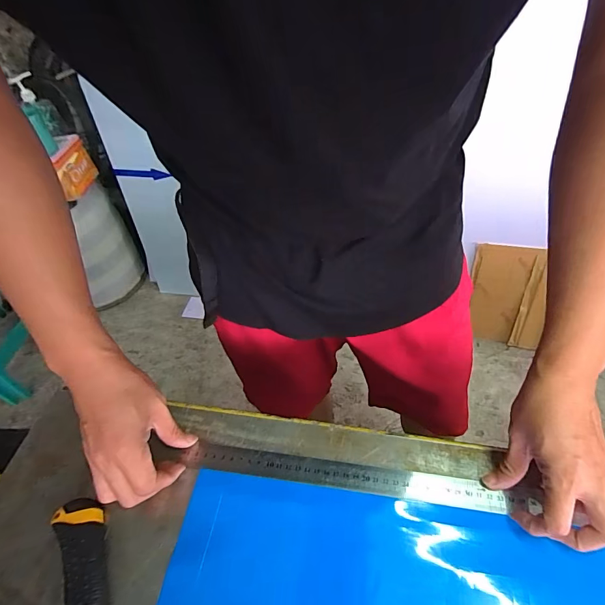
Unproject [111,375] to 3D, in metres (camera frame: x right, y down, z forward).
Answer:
(-0.172, 0.068, 0.356)

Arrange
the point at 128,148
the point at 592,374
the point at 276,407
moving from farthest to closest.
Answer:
the point at 128,148 → the point at 276,407 → the point at 592,374

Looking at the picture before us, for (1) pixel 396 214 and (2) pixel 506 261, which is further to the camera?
(2) pixel 506 261

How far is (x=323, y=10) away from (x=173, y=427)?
1.202 feet

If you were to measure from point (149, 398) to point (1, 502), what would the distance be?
0.198m

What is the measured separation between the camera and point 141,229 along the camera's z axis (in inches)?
57.49

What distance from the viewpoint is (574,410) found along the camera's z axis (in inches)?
11.76

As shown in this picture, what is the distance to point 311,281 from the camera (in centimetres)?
43.9

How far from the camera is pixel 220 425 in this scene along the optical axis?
431 mm

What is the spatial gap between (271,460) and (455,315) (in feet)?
1.047

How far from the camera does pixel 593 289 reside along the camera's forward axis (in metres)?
0.289

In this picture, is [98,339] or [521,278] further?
[521,278]

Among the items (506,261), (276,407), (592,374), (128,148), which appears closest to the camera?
(592,374)

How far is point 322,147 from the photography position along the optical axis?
0.253 meters

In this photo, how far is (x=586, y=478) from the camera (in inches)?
11.14

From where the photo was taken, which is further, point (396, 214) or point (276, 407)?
point (276, 407)

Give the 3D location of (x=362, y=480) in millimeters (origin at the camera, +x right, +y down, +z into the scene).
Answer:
(61, 180, 369)

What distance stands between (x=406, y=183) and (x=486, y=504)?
0.306m

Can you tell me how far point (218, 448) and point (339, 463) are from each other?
0.132m

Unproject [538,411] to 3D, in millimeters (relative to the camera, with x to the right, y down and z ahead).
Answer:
(205, 95, 310)

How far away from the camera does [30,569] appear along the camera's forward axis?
1.163 ft

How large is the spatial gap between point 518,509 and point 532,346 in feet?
3.597

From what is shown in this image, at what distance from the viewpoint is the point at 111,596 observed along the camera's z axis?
329 millimetres
